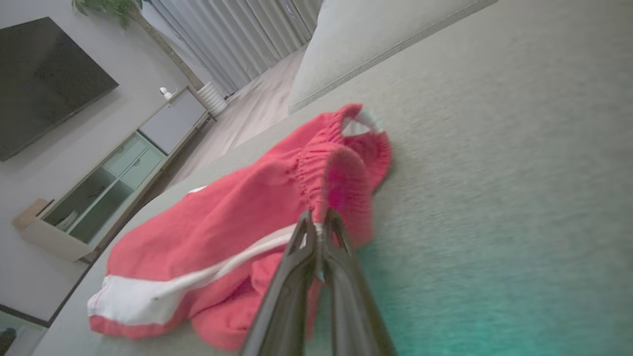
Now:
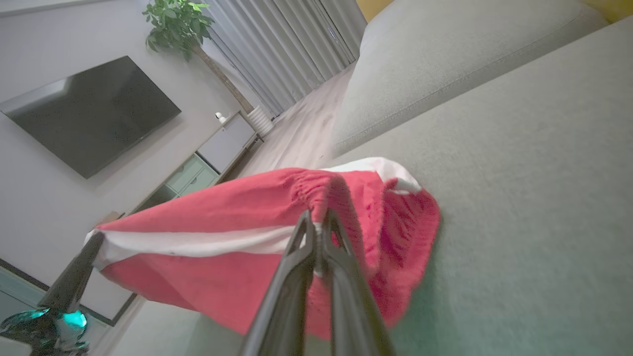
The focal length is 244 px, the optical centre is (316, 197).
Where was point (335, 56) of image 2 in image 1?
[292, 32]
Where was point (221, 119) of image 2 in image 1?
[167, 95]
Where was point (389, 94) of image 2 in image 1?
[350, 49]
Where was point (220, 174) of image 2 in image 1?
[168, 155]
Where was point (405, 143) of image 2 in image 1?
[370, 79]
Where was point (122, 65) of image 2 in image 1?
[43, 28]
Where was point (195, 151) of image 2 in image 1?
[136, 129]
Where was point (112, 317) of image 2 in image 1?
[48, 318]
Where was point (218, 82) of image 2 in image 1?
[162, 53]
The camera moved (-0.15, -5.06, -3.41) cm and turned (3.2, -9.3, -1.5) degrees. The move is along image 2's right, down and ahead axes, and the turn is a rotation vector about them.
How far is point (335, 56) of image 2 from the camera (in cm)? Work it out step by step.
Match in image 1: (292, 32)
Lens distortion: small
With the camera's turn undone = (292, 32) rotated by (-3.2, 9.3, 1.5) degrees = (336, 51)
Disparity in y = 51 − 56 = -5 px, too small to triangulate
Estimated depth ≈ 331.7 cm
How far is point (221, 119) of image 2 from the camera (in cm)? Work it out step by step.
Match in image 1: (167, 95)
Lens distortion: small
With the camera's turn undone = (167, 95) rotated by (-3.2, 9.3, 1.5) degrees = (221, 115)
Disparity in y = 115 − 119 = -4 px, too small to triangulate
Estimated depth ≈ 301.2 cm
